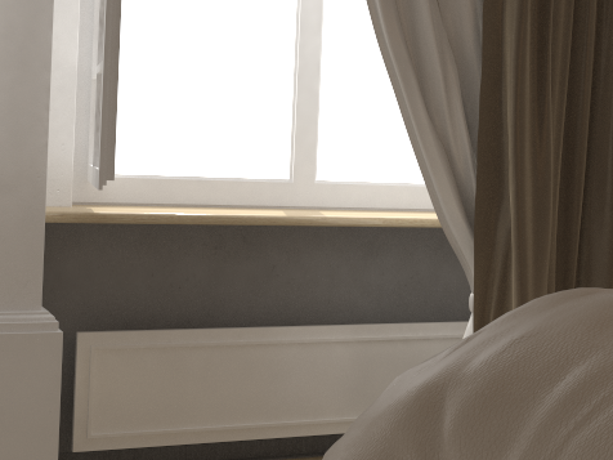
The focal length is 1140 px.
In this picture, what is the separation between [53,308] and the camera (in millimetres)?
3446

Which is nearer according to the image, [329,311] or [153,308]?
[153,308]

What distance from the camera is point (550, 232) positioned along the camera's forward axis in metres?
3.11

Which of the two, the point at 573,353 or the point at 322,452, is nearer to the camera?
the point at 573,353

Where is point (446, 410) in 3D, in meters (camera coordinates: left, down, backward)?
(-0.11, 0.14, -0.87)

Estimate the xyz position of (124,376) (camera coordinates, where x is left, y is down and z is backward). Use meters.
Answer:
(0.54, 0.43, -3.43)

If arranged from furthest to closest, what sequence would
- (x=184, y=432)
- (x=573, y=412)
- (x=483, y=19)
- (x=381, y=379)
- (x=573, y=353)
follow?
1. (x=381, y=379)
2. (x=184, y=432)
3. (x=483, y=19)
4. (x=573, y=353)
5. (x=573, y=412)

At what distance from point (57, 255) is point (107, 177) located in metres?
0.61

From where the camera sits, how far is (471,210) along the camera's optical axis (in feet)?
10.5

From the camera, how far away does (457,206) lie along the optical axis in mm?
3122

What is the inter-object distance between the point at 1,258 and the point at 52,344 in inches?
10.3

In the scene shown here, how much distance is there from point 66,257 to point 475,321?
124cm

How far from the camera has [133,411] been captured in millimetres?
3455

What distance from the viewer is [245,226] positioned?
3.66 meters

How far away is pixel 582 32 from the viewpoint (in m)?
3.18

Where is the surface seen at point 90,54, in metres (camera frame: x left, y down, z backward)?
(0.67, -0.54, -3.53)

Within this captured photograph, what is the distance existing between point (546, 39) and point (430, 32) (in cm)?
33

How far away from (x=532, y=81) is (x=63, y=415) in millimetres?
1699

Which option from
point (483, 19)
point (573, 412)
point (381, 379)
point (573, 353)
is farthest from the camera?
point (381, 379)

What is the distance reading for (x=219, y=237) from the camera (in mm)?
3635

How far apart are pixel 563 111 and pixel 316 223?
82 cm

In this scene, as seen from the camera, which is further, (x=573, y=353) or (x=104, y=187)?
(x=104, y=187)

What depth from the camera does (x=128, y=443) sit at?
11.3 ft
